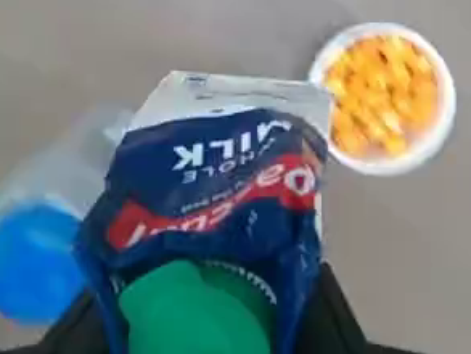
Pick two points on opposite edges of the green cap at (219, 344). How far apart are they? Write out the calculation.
Physical size ≈ 2.5 cm
Edges: (129, 344), (270, 344)
Apparent size = 270 − 129 = 141 px
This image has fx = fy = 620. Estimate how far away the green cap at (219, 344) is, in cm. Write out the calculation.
Distance = focal length × physical size / apparent size = 620 × 2.5 / 141 = 11.0 cm
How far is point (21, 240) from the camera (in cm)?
32.3
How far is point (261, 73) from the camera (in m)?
0.558
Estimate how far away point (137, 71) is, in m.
0.555
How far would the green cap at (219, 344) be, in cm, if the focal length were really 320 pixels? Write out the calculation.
Distance = focal length × physical size / apparent size = 320 × 2.5 / 141 = 5.7 cm
